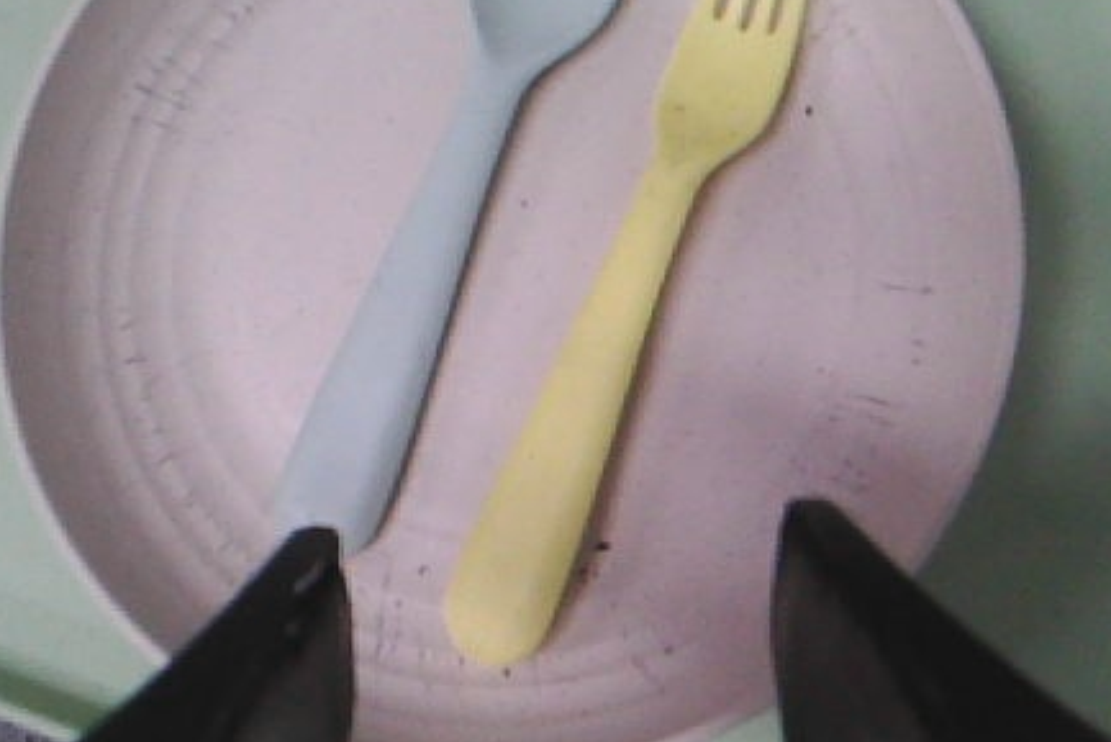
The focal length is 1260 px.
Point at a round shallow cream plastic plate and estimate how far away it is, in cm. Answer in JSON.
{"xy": [245, 96], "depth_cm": 27.8}
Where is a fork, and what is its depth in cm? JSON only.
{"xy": [724, 83], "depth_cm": 26.4}
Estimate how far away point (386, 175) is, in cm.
27.2
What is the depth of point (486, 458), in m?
0.257
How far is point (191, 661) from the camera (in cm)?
8.8
